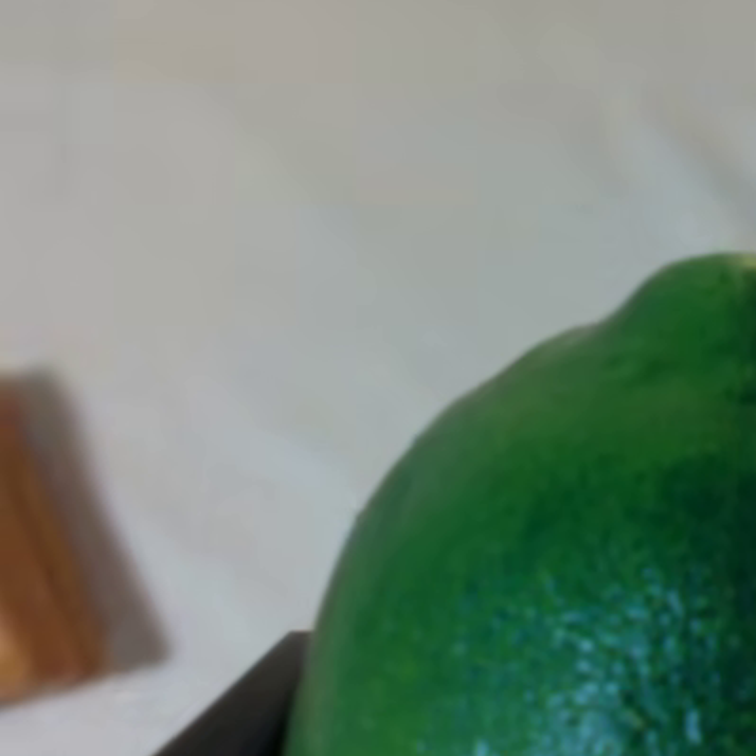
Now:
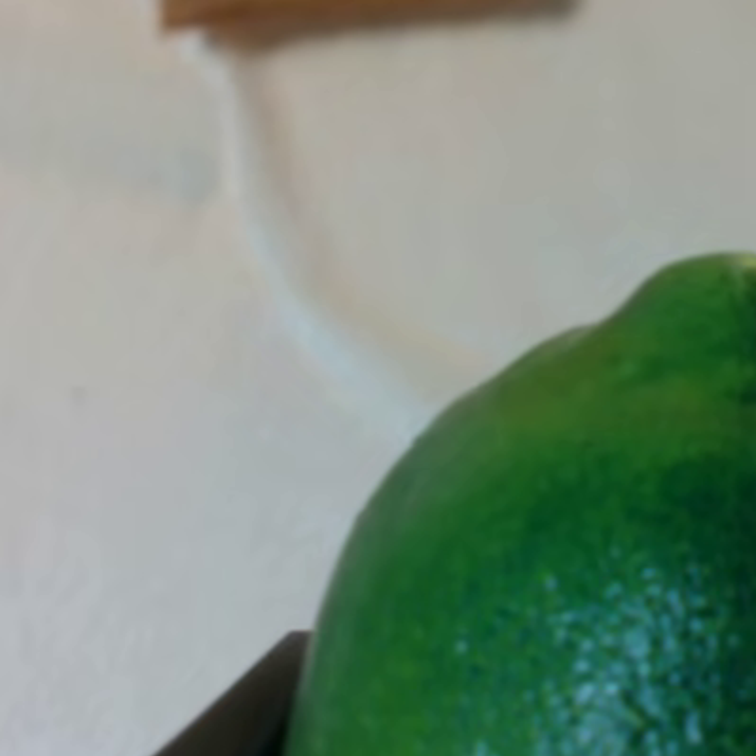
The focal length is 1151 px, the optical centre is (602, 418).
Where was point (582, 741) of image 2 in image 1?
moved
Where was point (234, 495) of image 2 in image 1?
out of view
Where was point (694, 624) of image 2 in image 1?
moved
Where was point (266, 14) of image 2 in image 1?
out of view
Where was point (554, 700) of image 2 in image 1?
moved
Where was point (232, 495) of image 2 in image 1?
out of view
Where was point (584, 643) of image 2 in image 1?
moved
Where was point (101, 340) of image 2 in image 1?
out of view
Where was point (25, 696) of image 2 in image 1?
out of view
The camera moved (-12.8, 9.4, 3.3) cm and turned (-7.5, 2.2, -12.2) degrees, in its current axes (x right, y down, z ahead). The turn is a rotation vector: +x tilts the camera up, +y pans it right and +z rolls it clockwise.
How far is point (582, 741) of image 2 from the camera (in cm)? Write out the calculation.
In image 1: it moved, so can't triangulate
Estimated depth ≈ 6.7 cm
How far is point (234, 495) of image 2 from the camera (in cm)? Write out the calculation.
In image 1: out of view, so can't triangulate
Estimated depth ≈ 30.4 cm
